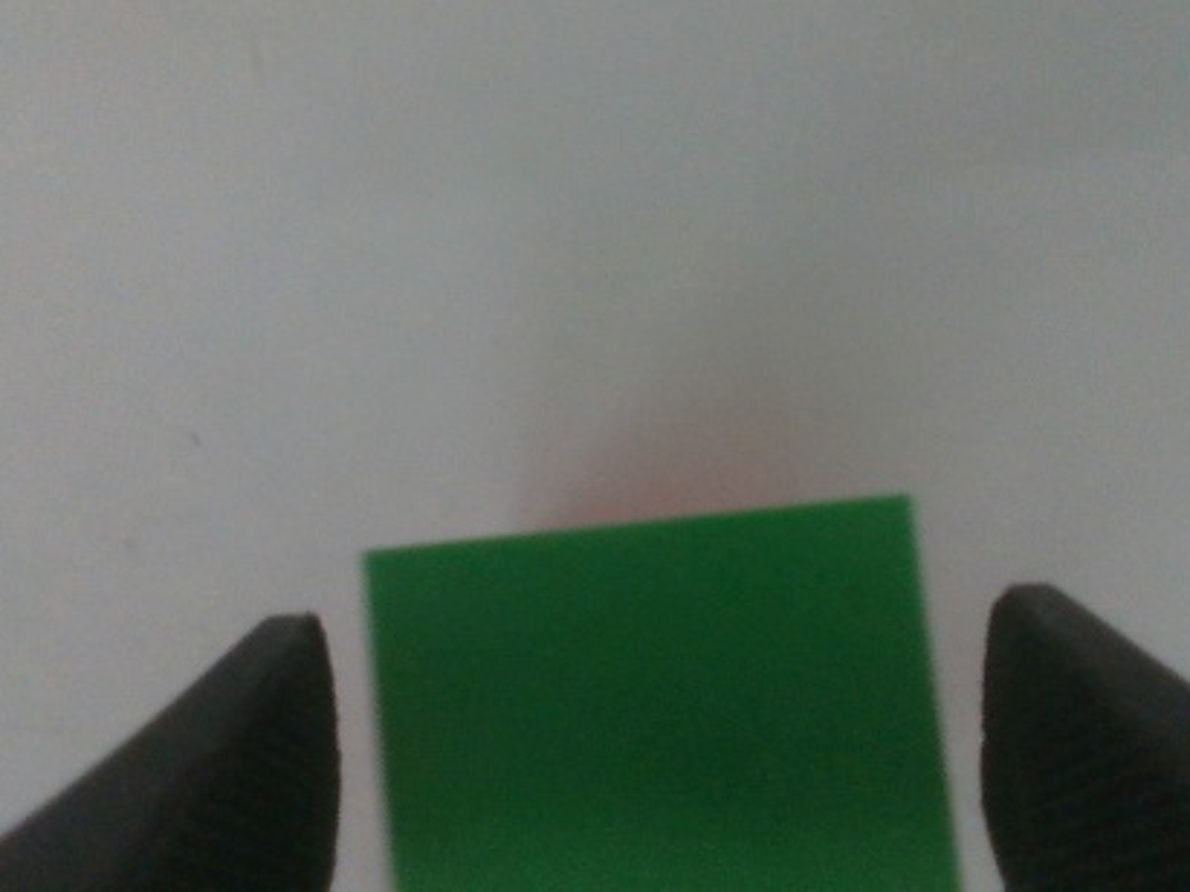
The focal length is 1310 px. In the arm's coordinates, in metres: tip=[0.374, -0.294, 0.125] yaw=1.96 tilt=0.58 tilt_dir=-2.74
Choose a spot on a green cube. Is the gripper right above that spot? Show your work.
Green cube: at (658, 699)
Where the gripper would land: (682, 689)
Offset right in the image ≈ -0.002 m
Offset up in the image ≈ 0.000 m
Image right, in the arm's axes = (cos(yaw), sin(yaw)) = (cos(1.96), sin(1.96)) = (-0.379, 0.925)
Image up, in the arm's axes = (-sin(yaw), cos(yaw)) = (-0.925, -0.379)
Move = offset right × image right + offset up × image up = -0.002 × (-0.379, 0.925) + 0.000 × (-0.925, -0.379) = (0.001, -0.002) m
Target = tip + move = (0.374, -0.294) + (0.001, -0.002) = (0.375, -0.296) m
Distance to move = √(0.001² + (-0.002)²) = 0.002 m
Lined up (within 0.02 m)? 0.002 < 0.02, so yes
